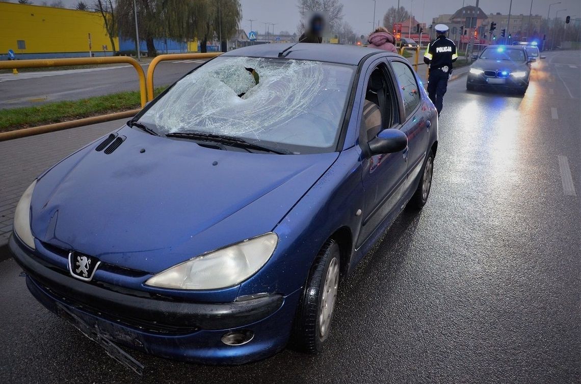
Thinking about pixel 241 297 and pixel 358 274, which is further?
pixel 358 274

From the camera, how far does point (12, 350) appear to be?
2555 mm

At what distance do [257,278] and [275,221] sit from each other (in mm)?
274

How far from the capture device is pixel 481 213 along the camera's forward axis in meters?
4.96

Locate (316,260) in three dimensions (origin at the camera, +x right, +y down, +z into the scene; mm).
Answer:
(130, 346, 2404)

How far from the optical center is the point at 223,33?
145 feet

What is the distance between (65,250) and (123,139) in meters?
1.15

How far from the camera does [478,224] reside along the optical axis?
4652 millimetres

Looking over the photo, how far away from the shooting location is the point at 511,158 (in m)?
7.35

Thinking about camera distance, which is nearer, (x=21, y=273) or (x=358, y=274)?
(x=21, y=273)

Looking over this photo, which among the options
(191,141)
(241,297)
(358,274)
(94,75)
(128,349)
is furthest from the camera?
(94,75)

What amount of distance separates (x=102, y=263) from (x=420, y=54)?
4270 centimetres

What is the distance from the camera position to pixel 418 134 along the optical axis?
405cm

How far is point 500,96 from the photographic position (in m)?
15.7

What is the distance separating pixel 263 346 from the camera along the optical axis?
7.14 feet

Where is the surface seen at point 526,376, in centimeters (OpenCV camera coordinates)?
(123, 97, 249)

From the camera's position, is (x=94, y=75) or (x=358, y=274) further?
(x=94, y=75)

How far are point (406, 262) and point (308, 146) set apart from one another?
1527 mm

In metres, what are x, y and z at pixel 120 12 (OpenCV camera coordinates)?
(-14.61, -15.44, 41.00)

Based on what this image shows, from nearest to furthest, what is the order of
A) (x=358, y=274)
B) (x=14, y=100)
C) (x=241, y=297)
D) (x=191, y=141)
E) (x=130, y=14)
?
1. (x=241, y=297)
2. (x=191, y=141)
3. (x=358, y=274)
4. (x=14, y=100)
5. (x=130, y=14)

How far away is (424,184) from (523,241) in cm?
107

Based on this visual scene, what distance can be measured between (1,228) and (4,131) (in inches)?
155

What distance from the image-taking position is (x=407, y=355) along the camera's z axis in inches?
104
